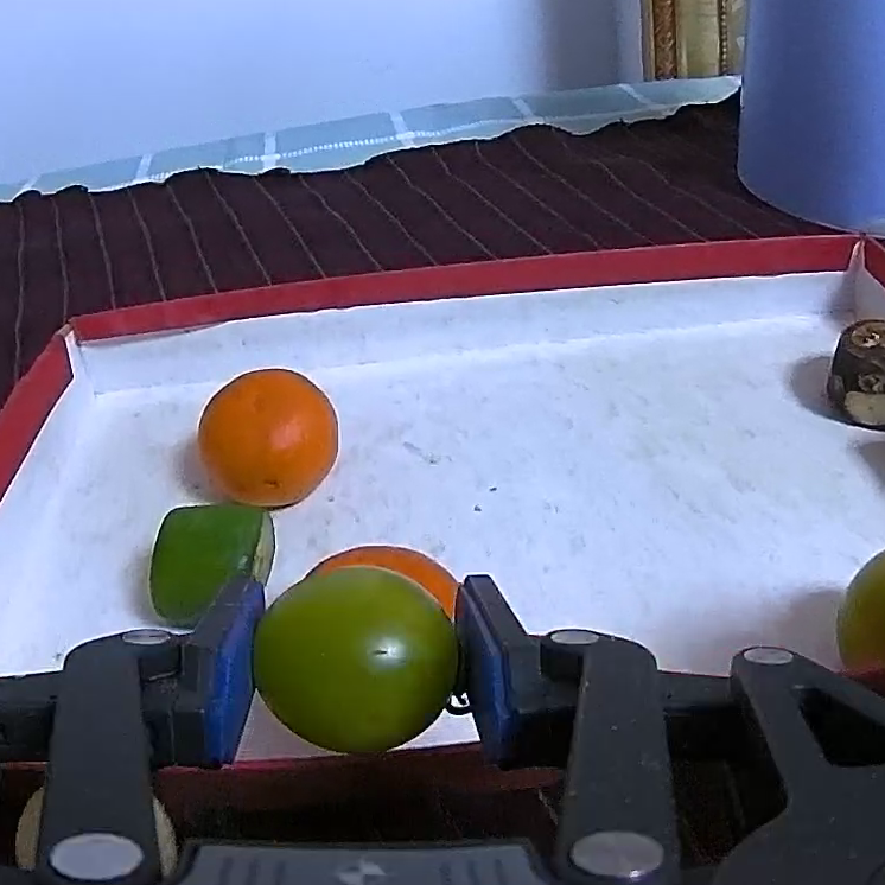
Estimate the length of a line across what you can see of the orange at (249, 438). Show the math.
True size ~ 4.3 cm
Opposite edges: (197, 438), (337, 438)
Size in pixels = 337 - 197 = 140 px
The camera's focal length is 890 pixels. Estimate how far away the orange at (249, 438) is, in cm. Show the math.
Depth = focal length * true size / size in pixels = 890 * 4.3 / 140 = 27.3 cm
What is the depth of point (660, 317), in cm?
32.7
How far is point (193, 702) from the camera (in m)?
0.102
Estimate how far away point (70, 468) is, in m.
0.302
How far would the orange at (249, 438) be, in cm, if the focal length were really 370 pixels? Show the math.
Depth = focal length * true size / size in pixels = 370 * 4.3 / 140 = 11.4 cm
